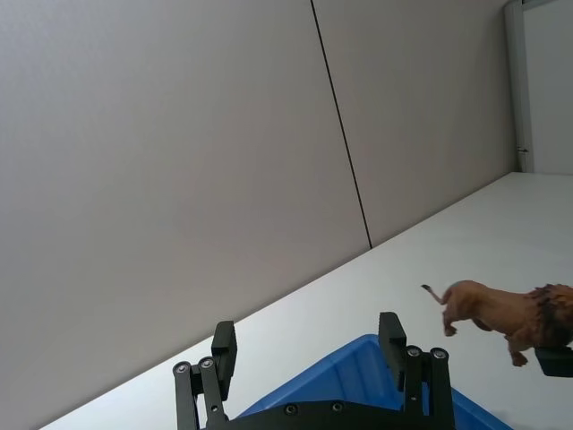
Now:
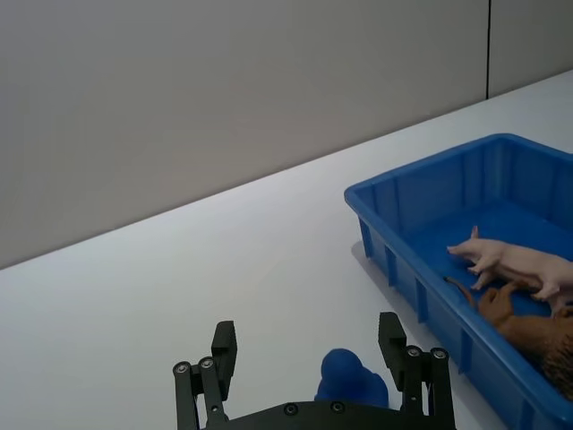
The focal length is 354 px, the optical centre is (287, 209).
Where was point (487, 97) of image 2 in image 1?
[371, 246]
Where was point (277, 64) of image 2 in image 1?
[157, 253]
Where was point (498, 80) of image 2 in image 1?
[375, 230]
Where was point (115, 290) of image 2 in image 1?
out of view
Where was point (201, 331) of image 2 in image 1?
out of view
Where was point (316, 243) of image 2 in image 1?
out of view
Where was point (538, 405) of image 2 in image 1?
out of view
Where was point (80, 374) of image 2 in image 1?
out of view
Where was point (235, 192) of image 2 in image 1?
[116, 399]
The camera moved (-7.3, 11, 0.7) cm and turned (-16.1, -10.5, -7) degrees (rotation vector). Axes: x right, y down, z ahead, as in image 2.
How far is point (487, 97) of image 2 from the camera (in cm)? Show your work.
In image 1: (371, 246)
Lens distortion: small
Corrected for the turn = (371, 246) rotated by (16.1, 10.5, 7) degrees = (445, 160)
Parallax in y = 160 − 97 = 63 px
Pixels from centre = 160 − 209 = -49 px
Depth = (focal length × move down − pixels from centre × move ahead) ÷ parallax = (354 × 11 − (-49) × 0.7) ÷ 63 = (3894 − (-34.3)) ÷ 63 = 3928.3 ÷ 63 = 62.4 cm
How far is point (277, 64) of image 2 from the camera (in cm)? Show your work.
In image 1: (157, 253)
Lens distortion: small
Corrected for the turn = (157, 253) rotated by (16.1, 10.5, 7) degrees = (228, 141)
Parallax in y = 141 − 64 = 77 px
Pixels from centre = 141 − 209 = -68 px
Depth = (focal length × move down − pixels from centre × move ahead) ÷ parallax = (354 × 11 − (-68) × 0.7) ÷ 77 = (3894 − (-47.6)) ÷ 77 = 3941.6 ÷ 77 = 51.2 cm
